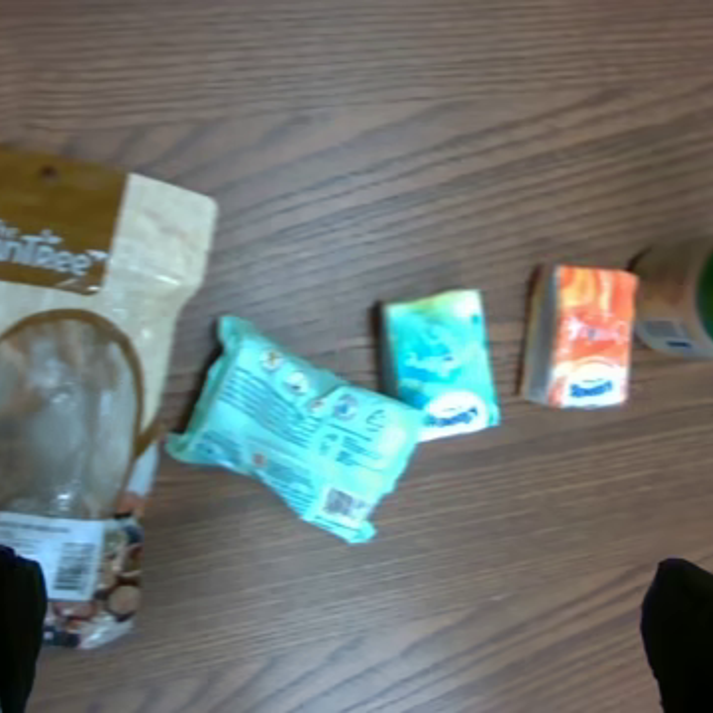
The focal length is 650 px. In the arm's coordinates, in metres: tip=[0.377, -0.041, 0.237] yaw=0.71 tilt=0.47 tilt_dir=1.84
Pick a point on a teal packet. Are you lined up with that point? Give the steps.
Teal packet: pixel (292, 426)
Where the gripper would land: (240, 416)
Gap right in the picture ≈ 0.026 m
Gap up in the picture ≈ -0.008 m
Picture right, in the arm's axes = (cos(yaw), sin(yaw)) = (cos(0.71), sin(0.71)) = (0.758, 0.652)
Picture up, in the arm's axes = (-sin(yaw), cos(yaw)) = (-0.652, 0.758)
Move = gap right × picture right + gap up × picture up = 0.026 × (0.758, 0.652) + (-0.008) × (-0.652, 0.758) = (0.025, 0.011) m
Target = tip + move = (0.377, -0.041) + (0.025, 0.011) = (0.402, -0.030) m
Length of the move = √(0.025² + 0.011²) = 0.027 m
Lined up (within 0.02 m)? 0.027 ≥ 0.02, so no
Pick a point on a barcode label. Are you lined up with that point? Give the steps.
Barcode label: pixel (54, 541)
Where the gripper would land: (240, 416)
Gap right in the picture ≈ -0.083 m
Gap up in the picture ≈ -0.057 m
Picture right, in the arm's axes = (cos(yaw), sin(yaw)) = (cos(0.71), sin(0.71)) = (0.758, 0.652)
Picture up, in the arm's axes = (-sin(yaw), cos(yaw)) = (-0.652, 0.758)
Move = gap right × picture right + gap up × picture up = -0.083 × (0.758, 0.652) + (-0.057) × (-0.652, 0.758) = (-0.026, -0.097) m
Target = tip + move = (0.377, -0.041) + (-0.026, -0.097) = (0.351, -0.138) m
Length of the move = √((-0.026)² + (-0.097)²) = 0.100 m
Lined up (within 0.02 m)? 0.100 ≥ 0.02, so no
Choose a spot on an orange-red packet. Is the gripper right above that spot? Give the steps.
Orange-red packet: pixel (575, 377)
Where the gripper would land: (240, 416)
Gap right in the picture ≈ 0.176 m
Gap up in the picture ≈ 0.016 m
Picture right, in the arm's axes = (cos(yaw), sin(yaw)) = (cos(0.71), sin(0.71)) = (0.758, 0.652)
Picture up, in the arm's axes = (-sin(yaw), cos(yaw)) = (-0.652, 0.758)
Move = gap right × picture right + gap up × picture up = 0.176 × (0.758, 0.652) + 0.016 × (-0.652, 0.758) = (0.123, 0.127) m
Target = tip + move = (0.377, -0.041) + (0.123, 0.127) = (0.500, 0.086) m
Length of the move = √(0.123² + 0.127²) = 0.177 m
Lined up (within 0.02 m)? 0.177 ≥ 0.02, so no
